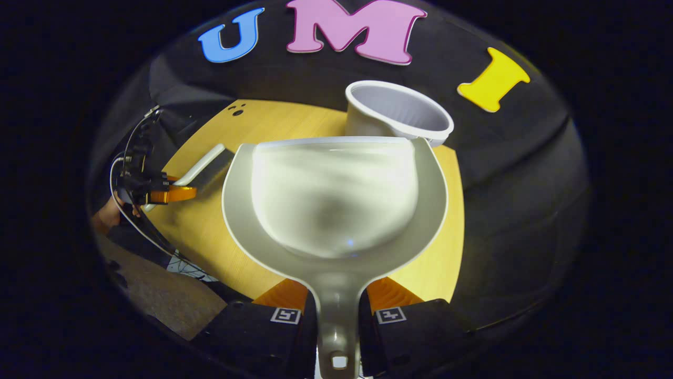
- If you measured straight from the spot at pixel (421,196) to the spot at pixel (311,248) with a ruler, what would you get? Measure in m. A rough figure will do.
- Roughly 0.13 m.
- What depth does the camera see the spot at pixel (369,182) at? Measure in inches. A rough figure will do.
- Close to 7 in.
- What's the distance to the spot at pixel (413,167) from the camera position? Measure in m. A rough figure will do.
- It's roughly 0.17 m from the lens.
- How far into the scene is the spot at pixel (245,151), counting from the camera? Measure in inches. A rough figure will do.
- 7 in or so.
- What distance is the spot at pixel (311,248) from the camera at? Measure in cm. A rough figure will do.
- Estimated at 16 cm.
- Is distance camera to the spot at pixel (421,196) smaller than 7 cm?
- Nope.
